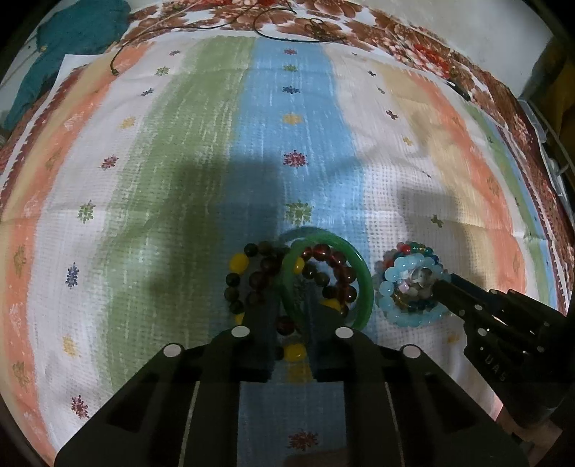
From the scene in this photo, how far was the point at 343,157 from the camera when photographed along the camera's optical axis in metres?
0.193

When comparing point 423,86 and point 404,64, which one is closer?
point 423,86

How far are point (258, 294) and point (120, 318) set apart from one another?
0.103 meters

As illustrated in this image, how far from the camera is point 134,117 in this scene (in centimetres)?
17.7

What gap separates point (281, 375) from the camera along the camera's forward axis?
0.410 feet

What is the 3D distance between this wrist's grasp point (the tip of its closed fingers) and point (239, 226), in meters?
0.061

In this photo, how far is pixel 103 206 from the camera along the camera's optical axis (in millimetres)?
137

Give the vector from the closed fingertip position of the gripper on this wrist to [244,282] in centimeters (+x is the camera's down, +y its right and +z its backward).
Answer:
(-0.5, -3.1, -1.2)

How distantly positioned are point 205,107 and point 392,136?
0.704 feet

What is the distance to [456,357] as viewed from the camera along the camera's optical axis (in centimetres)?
14.0

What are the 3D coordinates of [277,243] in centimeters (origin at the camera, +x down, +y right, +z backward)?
(0.4, -1.0, -15.5)

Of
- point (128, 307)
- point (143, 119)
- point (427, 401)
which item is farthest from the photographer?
point (143, 119)

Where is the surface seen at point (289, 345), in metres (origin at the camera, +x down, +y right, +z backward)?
(0.070, -0.002, -0.131)

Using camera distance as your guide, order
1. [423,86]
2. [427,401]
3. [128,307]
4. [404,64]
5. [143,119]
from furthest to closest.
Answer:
[404,64] > [423,86] > [143,119] > [128,307] > [427,401]

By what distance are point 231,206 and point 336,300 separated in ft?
0.327

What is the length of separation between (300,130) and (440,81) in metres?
0.527

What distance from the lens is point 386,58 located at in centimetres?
34.5

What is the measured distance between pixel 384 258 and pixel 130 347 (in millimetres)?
201

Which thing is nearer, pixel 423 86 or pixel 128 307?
pixel 128 307

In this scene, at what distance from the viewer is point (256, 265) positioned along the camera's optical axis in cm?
14.8

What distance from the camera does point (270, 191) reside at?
0.556 ft

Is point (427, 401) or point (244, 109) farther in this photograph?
point (244, 109)

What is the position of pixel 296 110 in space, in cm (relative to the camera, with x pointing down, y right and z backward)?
(-13.7, 0.5, -21.1)

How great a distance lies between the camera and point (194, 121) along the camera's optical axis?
0.607ft

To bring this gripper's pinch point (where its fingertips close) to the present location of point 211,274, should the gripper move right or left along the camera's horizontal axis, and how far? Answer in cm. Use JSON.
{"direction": "left", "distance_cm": 5.3}

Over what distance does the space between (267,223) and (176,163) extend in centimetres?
9.8

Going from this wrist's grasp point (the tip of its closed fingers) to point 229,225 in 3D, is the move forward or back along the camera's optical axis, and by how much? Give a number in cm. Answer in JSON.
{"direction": "forward", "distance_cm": 2.3}
